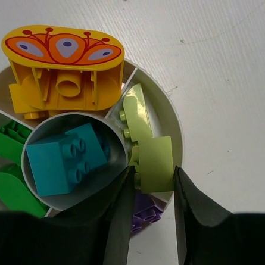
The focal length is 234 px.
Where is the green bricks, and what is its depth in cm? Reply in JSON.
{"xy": [7, 143], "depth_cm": 15.9}
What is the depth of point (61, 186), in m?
0.13
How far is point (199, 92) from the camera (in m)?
0.27
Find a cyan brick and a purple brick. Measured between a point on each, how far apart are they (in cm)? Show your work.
Cyan brick: pixel (63, 158), depth ≈ 13.2 cm
Purple brick: pixel (144, 207), depth ≈ 15.7 cm
Gap across the image ≈ 5.5 cm
Depth gap = 15.7 − 13.2 = 2.5 cm
Total distance = √(gap across the image² + depth gap²) = √(5.5² + 2.5²) = 6.0 cm
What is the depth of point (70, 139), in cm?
13.8
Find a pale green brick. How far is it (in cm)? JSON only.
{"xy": [153, 156], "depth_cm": 13.6}
